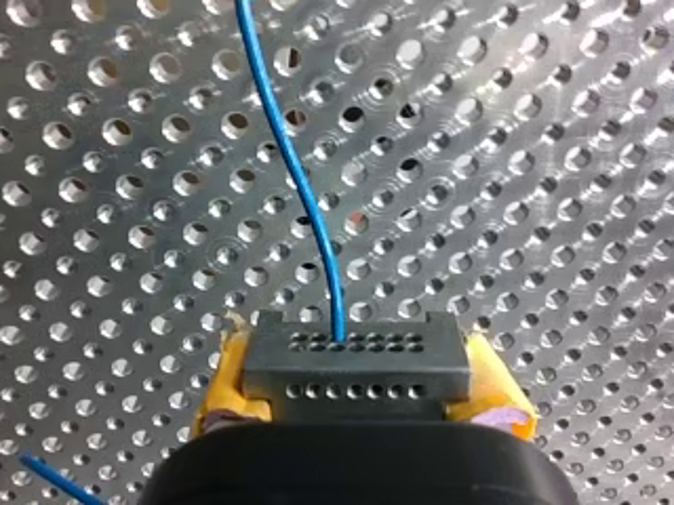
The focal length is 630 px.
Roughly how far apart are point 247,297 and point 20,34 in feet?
0.388

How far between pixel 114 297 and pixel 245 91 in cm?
9.8

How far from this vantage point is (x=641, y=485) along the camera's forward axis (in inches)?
12.29

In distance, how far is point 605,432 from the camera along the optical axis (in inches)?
11.60

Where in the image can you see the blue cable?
(304, 190)

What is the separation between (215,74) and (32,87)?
0.060 meters

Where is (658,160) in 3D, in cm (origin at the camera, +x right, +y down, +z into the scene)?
(11.7, -3.3, 23.1)

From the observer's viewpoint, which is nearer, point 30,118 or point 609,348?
point 30,118

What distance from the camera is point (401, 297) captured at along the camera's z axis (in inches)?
10.05

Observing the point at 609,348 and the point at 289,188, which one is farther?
the point at 609,348

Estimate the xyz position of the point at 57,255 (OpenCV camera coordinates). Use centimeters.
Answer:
(-10.5, 0.1, 24.1)

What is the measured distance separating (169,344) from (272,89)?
0.377 feet

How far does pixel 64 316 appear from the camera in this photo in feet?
0.833

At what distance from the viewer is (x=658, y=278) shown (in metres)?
0.255

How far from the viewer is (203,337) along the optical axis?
0.858 feet

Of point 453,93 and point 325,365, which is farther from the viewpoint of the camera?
point 453,93

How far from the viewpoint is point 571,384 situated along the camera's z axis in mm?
280

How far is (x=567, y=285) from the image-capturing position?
255mm
